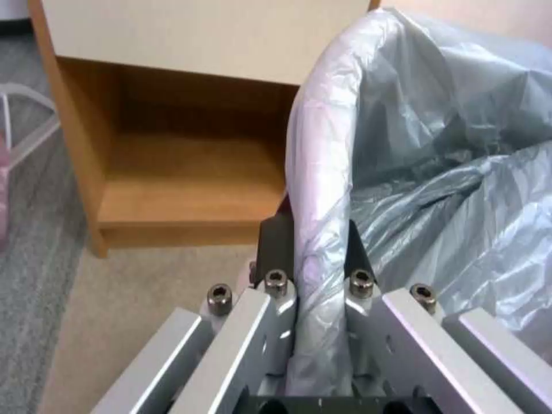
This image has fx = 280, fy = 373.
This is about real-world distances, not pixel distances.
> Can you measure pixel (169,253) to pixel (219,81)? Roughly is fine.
It comes to 344 mm.
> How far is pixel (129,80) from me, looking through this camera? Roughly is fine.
Its depth is about 639 mm.
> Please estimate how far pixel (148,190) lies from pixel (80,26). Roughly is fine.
Close to 252 mm.
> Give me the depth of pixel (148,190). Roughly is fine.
516 mm from the camera.
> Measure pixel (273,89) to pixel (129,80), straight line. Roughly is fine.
They're about 343 mm apart.
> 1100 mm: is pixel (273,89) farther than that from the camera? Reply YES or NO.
NO
